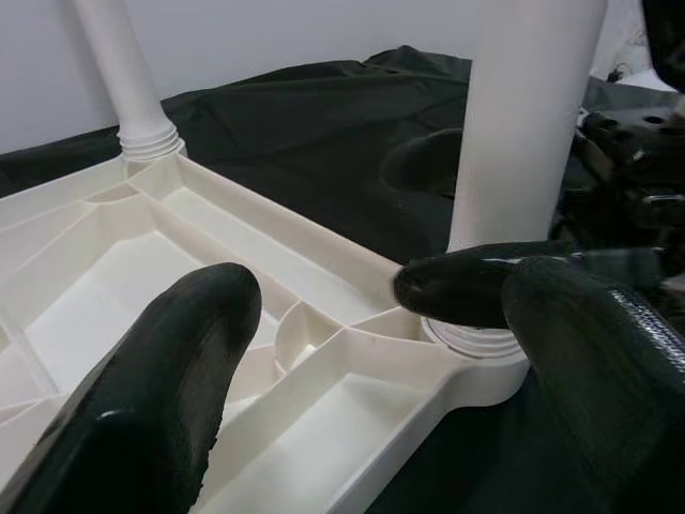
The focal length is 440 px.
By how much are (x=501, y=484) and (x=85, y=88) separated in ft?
1.640

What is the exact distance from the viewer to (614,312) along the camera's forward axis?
6.8cm

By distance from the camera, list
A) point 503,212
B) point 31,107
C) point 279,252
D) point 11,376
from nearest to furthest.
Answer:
point 503,212, point 11,376, point 279,252, point 31,107

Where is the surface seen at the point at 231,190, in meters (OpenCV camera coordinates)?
(-0.087, -0.050, 0.330)

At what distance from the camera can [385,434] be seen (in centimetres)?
18.4

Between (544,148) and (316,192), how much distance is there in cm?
24.1

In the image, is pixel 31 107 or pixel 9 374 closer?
pixel 9 374

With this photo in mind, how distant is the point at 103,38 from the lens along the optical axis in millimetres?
332

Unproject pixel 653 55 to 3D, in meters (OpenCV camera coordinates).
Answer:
(0.096, -0.062, 0.134)

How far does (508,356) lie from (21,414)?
218 mm

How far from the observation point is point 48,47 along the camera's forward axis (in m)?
0.410

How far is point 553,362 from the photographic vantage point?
82mm

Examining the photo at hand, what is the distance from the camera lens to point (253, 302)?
0.097 metres

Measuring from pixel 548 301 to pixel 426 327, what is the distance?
129 millimetres

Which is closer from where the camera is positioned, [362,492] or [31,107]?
[362,492]

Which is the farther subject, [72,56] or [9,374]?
[72,56]

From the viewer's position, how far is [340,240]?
26.1 cm

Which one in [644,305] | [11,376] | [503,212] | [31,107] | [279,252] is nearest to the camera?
[644,305]

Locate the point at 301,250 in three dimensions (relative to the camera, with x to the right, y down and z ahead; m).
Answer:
(-0.029, -0.004, 0.282)

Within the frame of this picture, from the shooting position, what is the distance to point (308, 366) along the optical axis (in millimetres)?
205

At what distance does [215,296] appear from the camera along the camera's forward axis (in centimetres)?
8.2

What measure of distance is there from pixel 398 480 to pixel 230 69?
510 millimetres

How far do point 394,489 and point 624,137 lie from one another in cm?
15.7
